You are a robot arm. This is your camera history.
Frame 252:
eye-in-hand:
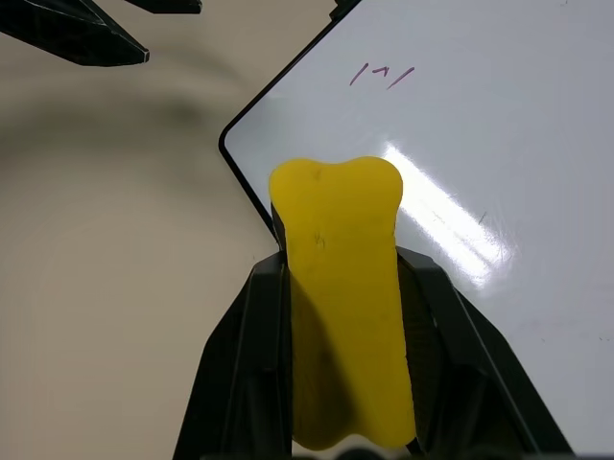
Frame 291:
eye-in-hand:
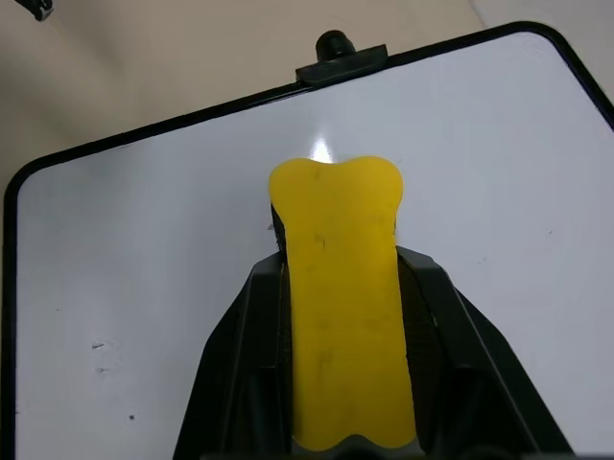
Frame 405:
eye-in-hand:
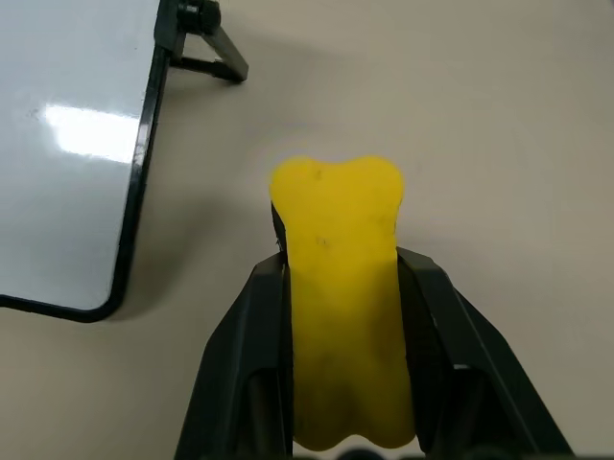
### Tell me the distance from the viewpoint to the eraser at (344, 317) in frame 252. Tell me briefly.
That's 8.1cm.

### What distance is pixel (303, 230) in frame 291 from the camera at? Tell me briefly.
About 9.1cm.

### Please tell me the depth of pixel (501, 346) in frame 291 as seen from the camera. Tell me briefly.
The depth is 6.5cm.

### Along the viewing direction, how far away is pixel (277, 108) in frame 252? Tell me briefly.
About 22.9cm.

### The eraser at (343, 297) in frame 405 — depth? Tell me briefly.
Looks like 8.1cm.

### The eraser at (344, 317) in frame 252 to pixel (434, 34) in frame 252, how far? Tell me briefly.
It comes to 17.3cm.

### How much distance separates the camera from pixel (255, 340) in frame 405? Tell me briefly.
The depth is 6.4cm.

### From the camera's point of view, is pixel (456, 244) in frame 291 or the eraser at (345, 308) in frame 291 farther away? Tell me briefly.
Pixel (456, 244) in frame 291 sits farther back.

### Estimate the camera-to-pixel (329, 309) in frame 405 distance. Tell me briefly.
Looks like 8.0cm.

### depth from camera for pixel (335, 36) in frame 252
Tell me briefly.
The camera is 22.5cm from pixel (335, 36) in frame 252.

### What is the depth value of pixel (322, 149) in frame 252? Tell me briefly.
Depth: 20.4cm.

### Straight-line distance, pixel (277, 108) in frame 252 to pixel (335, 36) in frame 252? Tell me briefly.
Straight line: 5.5cm.

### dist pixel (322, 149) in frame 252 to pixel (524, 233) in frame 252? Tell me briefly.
My estimate is 10.6cm.

